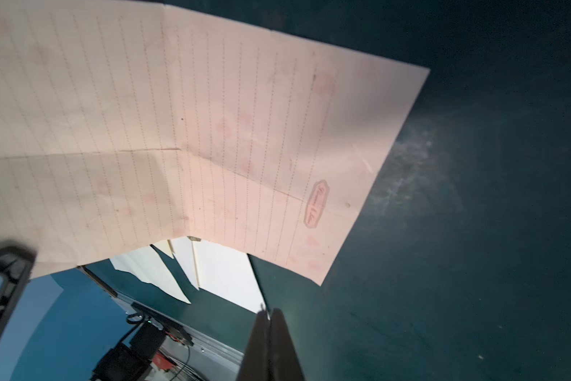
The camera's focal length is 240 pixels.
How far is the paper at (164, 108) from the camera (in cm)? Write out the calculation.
Real size ≈ 13.5 cm
Edges: (151, 243), (175, 7)
Size in the image = √((175 - 151)² + (243 - 7)²) = 237 px
Depth = focal length × real size / size in the image = 240 × 13.5 / 237 = 13.7 cm
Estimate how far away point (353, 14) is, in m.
0.076
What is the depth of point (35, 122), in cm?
11.7
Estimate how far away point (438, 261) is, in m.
0.115
